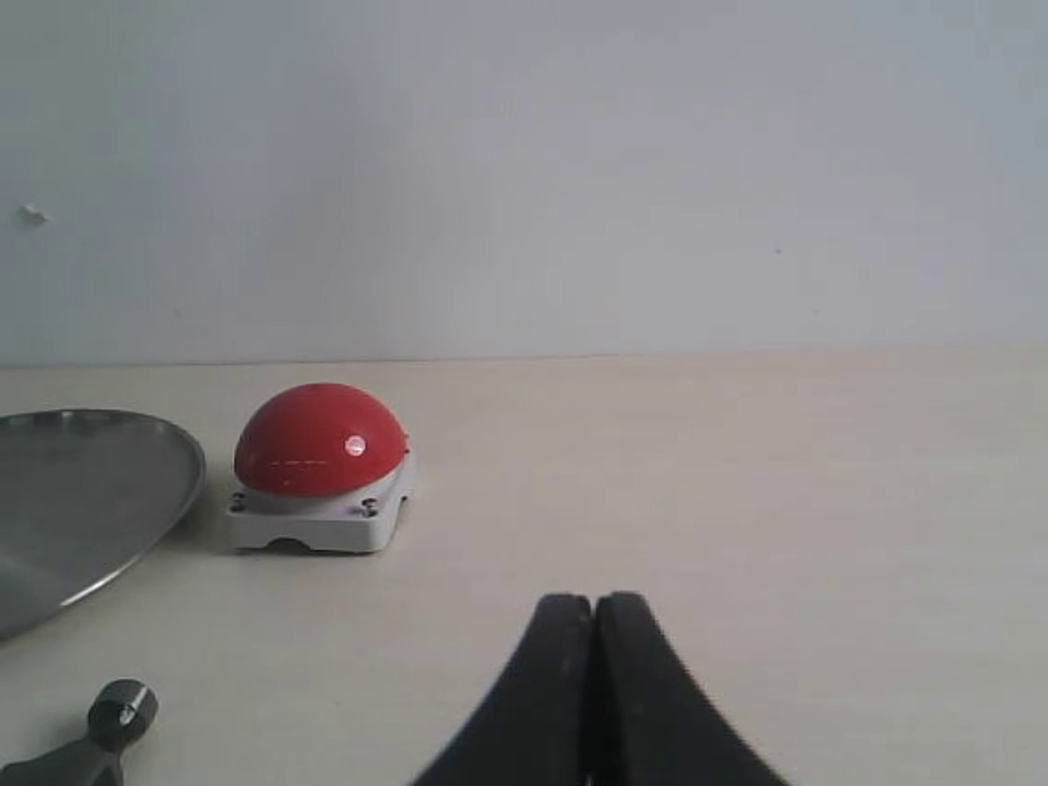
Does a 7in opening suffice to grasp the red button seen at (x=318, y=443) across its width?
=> yes
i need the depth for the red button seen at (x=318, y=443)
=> 474mm
